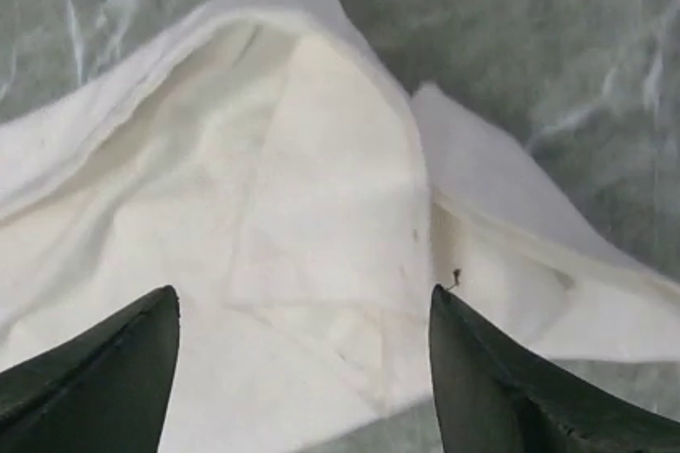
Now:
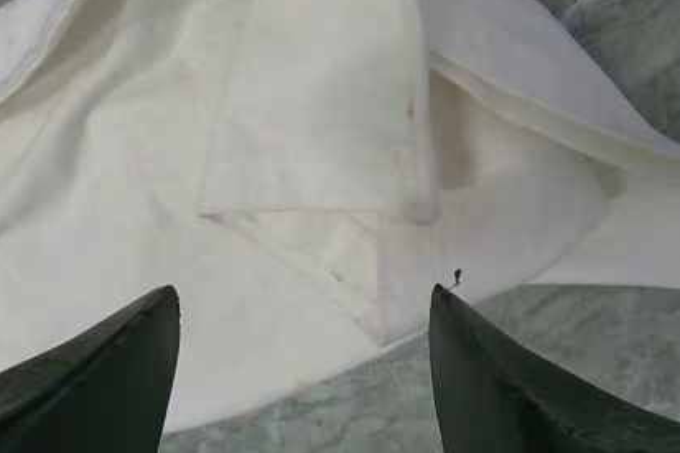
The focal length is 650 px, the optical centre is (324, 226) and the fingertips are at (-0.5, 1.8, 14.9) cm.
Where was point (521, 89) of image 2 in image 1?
[501, 217]
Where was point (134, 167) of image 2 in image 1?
[158, 258]
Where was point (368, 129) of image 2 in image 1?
[377, 243]
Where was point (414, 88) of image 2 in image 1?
[418, 215]
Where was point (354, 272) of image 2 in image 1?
[358, 353]
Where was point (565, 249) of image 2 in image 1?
[535, 334]
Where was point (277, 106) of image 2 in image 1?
[300, 223]
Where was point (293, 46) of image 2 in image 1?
[314, 175]
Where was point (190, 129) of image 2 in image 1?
[212, 228]
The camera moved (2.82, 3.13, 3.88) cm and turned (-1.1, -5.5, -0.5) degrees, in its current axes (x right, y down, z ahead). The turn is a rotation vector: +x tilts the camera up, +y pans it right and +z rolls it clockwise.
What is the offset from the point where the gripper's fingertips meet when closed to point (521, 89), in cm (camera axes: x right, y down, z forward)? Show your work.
Match in image 1: (501, 217)
Lens distortion: small
With the camera's turn undone = (501, 217) rotated by (1.1, 5.5, 0.5) degrees = (570, 206)
Parallax in y = 206 - 89 = 117 px
Pixels from centre = 206 - 226 = -20 px
Depth = (focal length · move down - pixels from centre · move ahead) / parallax = (650 · 3.13 - (-20) · 3.88) / 117 = (2034.5 - (-77.6)) / 117 = 2112.1 / 117 = 18.1 cm
Right of the camera = (x - centre x) · depth / focal length = (521 - 324) · 18.1 / 650 = 5.5 cm
Down from the camera = (y - centre y) · depth / focal length = (89 - 226) · 18.1 / 650 = -3.8 cm
Offset = (right, down, depth) - fingertips = (5.5, -3.8, 18.1) - (-0.5, 1.8, 14.9) = (6.0, -5.6, 3.2) cm
If I closed now, would that point be between the fingertips? no
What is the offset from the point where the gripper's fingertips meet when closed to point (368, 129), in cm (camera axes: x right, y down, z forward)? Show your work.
Match in image 1: (377, 243)
Lens distortion: small
With the camera's turn undone = (377, 243) rotated by (1.1, 5.5, 0.5) degrees = (440, 231)
Parallax in y = 231 - 129 = 102 px
Pixels from centre = 231 - 226 = 5 px
Depth = (focal length · move down - pixels from centre · move ahead) / parallax = (650 · 3.13 - 5 · 3.88) / 102 = (2034.5 - 19.4) / 102 = 2015.1 / 102 = 19.8 cm
Right of the camera = (x - centre x) · depth / focal length = (368 - 324) · 19.8 / 650 = 1.3 cm
Down from the camera = (y - centre y) · depth / focal length = (129 - 226) · 19.8 / 650 = -3.0 cm
Offset = (right, down, depth) - fingertips = (1.3, -3.0, 19.8) - (-0.5, 1.8, 14.9) = (1.8, -4.8, 4.9) cm
If I closed now, would that point be between the fingertips? no
